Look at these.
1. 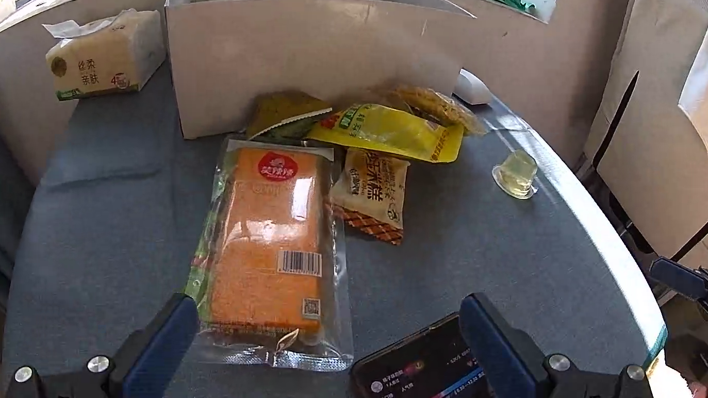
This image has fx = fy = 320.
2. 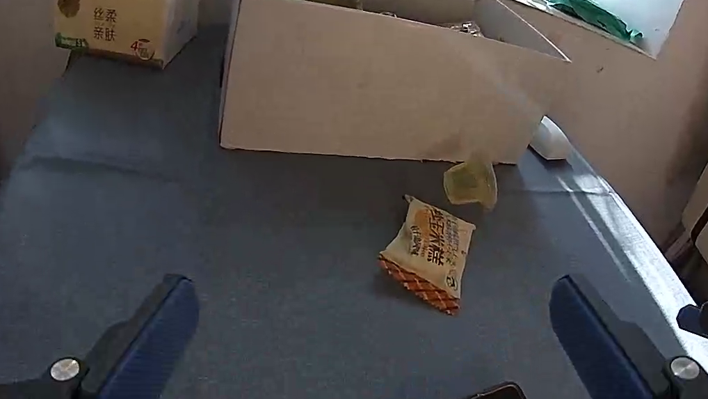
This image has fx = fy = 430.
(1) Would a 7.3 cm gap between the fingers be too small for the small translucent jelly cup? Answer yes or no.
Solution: no
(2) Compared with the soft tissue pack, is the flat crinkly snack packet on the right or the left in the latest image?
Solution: right
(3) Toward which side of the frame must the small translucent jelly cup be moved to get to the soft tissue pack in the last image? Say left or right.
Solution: left
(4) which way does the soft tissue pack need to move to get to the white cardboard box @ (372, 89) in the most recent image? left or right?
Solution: right
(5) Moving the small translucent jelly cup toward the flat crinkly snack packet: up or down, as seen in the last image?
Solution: down
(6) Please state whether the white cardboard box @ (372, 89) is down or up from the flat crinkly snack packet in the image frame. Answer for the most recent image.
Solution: up
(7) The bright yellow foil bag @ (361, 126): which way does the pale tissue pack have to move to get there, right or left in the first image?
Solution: right
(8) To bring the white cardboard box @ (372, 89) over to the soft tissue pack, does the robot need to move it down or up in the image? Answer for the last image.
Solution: up
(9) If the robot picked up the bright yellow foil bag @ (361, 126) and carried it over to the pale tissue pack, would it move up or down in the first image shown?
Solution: up
